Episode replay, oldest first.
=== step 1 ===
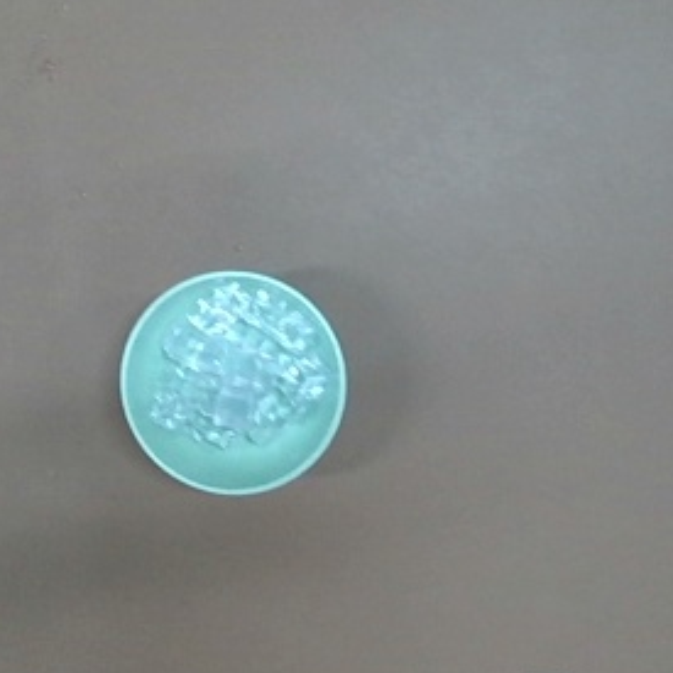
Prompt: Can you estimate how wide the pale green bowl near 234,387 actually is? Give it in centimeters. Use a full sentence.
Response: The real-world width of the pale green bowl near 234,387 is close to 13.6 cm.

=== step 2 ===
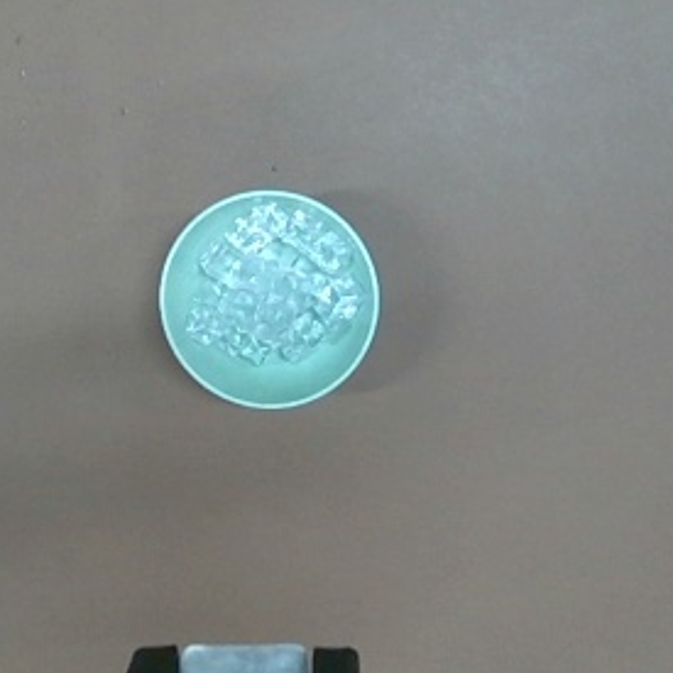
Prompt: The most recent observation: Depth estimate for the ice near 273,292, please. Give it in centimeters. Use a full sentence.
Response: The depth at the ice near 273,292 is 60.2 cm.

